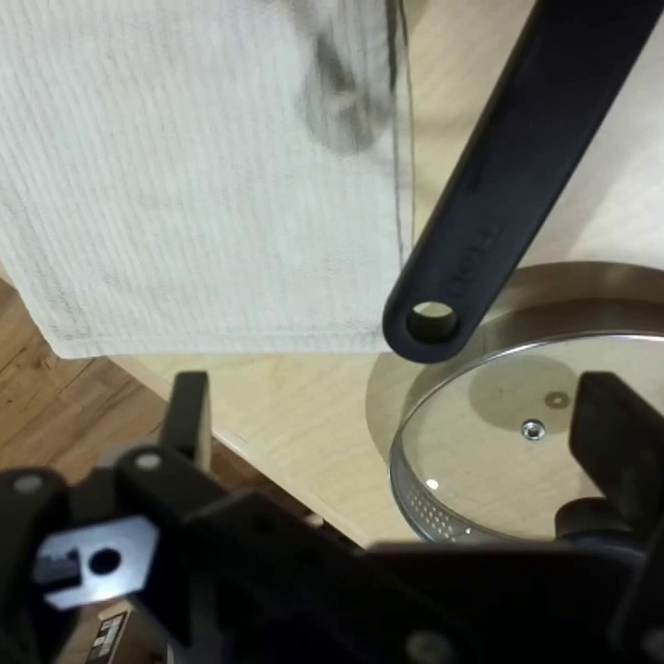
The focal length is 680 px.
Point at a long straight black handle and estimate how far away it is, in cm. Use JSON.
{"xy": [582, 40], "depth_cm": 18.5}
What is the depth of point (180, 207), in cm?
32.3
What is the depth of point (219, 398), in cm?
40.2
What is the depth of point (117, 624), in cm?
182.4
